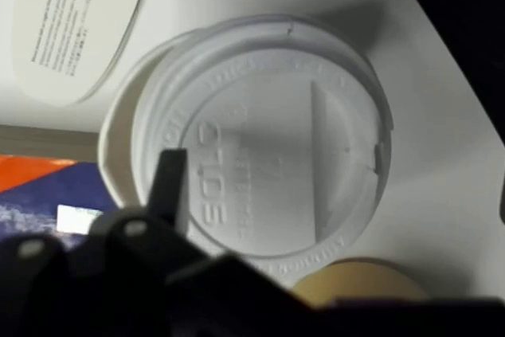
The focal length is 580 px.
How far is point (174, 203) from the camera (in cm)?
12.8
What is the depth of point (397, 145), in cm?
31.1
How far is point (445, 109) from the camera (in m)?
0.304
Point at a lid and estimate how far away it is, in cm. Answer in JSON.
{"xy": [263, 97], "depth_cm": 18.1}
